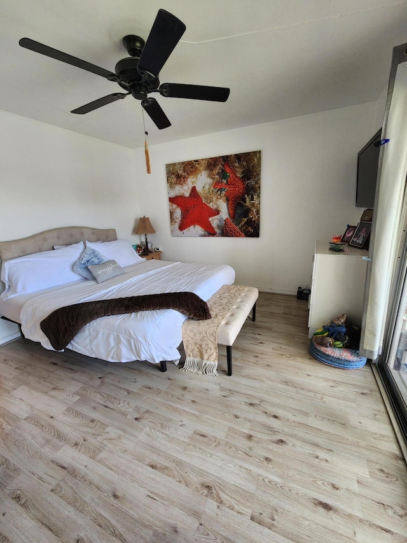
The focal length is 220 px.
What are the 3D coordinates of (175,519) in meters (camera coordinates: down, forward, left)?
(1.15, 1.03, 0.13)

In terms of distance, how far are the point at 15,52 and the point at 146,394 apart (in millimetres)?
2699

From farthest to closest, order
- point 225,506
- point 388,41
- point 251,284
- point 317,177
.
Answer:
point 251,284
point 317,177
point 388,41
point 225,506

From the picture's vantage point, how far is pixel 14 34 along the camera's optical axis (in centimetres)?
146

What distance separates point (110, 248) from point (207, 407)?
2.44 meters

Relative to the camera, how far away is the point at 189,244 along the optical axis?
4066 mm

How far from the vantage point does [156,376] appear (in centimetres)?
192

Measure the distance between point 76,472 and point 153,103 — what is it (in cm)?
251

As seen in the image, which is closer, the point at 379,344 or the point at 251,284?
the point at 379,344

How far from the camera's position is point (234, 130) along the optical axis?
129 inches

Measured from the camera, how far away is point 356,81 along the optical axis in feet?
6.99

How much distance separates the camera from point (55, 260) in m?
2.58

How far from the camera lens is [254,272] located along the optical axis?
3658 mm

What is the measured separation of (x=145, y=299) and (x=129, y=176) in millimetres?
3057

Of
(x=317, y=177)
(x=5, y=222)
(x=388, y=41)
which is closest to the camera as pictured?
(x=388, y=41)

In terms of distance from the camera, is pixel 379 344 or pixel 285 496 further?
pixel 379 344

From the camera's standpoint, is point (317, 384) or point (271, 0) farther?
point (317, 384)

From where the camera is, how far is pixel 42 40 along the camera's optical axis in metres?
1.55

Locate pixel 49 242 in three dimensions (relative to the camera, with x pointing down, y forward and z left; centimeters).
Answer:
(-37, 284, 197)

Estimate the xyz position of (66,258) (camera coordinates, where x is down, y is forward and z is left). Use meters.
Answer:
(-0.15, 2.67, 1.64)

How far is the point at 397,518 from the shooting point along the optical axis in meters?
1.00

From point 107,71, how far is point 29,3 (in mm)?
453

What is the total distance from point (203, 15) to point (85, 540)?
112 inches
